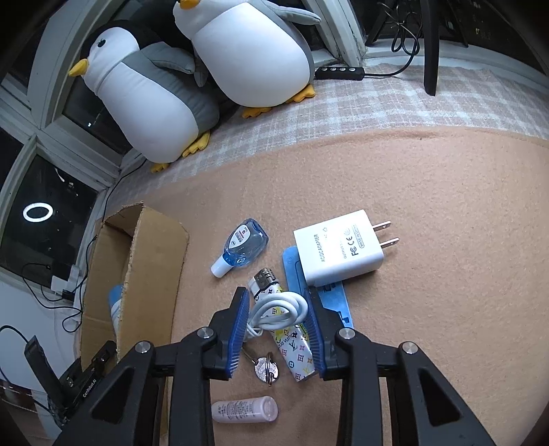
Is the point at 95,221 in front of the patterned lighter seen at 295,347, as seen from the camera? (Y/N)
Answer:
N
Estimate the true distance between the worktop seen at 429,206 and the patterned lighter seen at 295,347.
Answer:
Approx. 12.9 centimeters
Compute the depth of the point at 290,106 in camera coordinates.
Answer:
Approx. 23.0 centimeters
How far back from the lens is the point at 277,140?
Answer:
Approx. 21.4 centimeters
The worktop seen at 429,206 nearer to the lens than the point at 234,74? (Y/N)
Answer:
Y
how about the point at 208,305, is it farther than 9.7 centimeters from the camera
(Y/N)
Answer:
Y
